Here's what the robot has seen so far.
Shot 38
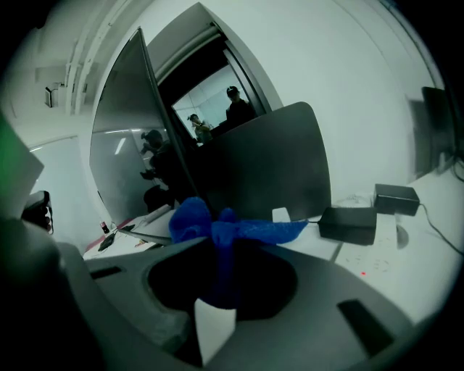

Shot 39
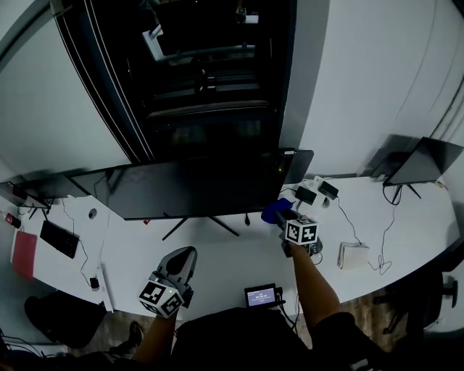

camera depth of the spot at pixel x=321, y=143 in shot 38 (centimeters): 16.1
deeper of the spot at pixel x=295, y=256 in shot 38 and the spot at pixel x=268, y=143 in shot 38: spot at pixel x=268, y=143 in shot 38
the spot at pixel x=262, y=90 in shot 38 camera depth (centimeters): 40.3
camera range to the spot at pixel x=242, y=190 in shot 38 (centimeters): 25.7
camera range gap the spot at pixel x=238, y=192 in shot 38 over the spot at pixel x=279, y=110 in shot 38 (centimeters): 9.0
